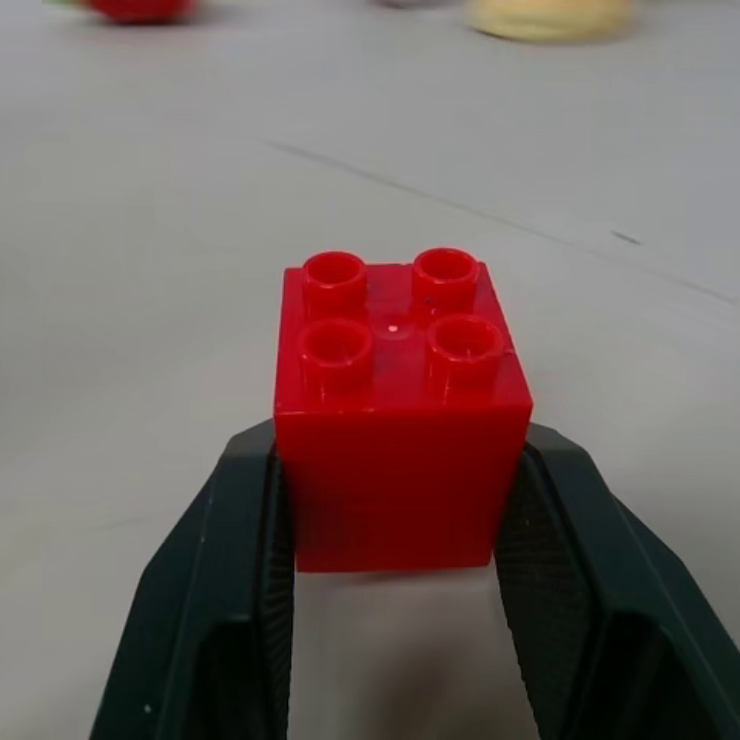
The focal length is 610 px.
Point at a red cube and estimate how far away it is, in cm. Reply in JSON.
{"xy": [404, 404], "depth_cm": 7.1}
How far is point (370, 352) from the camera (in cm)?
7.2
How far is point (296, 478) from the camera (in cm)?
7.7
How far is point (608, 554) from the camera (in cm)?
6.2
